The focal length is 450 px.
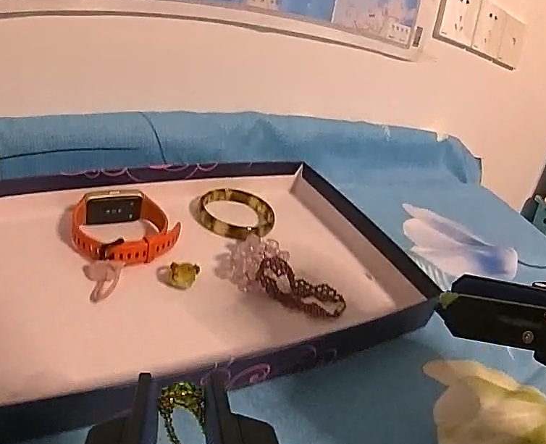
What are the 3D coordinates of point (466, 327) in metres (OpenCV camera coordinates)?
(0.086, 0.042, 0.178)

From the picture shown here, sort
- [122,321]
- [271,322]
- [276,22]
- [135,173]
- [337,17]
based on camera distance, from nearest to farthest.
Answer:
[122,321] → [271,322] → [135,173] → [276,22] → [337,17]

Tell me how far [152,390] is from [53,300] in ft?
0.511

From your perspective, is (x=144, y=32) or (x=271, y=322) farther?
(x=144, y=32)

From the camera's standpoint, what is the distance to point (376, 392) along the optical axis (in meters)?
0.243

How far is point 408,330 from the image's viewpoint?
0.955 ft

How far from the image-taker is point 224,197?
37.3 cm

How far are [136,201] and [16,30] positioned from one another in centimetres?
18.0

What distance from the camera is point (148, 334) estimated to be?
0.757 feet

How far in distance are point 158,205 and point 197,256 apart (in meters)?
0.061

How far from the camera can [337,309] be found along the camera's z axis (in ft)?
0.951

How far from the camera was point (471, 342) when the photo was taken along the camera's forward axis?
1.008 feet

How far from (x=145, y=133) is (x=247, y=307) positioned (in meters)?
0.199

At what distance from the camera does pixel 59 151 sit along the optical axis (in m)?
0.346

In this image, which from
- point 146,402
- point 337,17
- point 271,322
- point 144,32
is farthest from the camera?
point 337,17

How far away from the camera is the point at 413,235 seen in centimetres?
42.3

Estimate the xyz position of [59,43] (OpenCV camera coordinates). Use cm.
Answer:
(-16.9, -15.6, 32.1)

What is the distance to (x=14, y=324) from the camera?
0.676ft

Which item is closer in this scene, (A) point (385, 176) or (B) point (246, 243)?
(B) point (246, 243)

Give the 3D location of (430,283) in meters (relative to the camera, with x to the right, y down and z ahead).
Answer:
(0.114, 0.040, 0.303)

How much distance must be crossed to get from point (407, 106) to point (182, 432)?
52.4 cm

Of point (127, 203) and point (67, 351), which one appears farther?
point (127, 203)

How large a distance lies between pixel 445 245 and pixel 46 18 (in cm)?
41.6
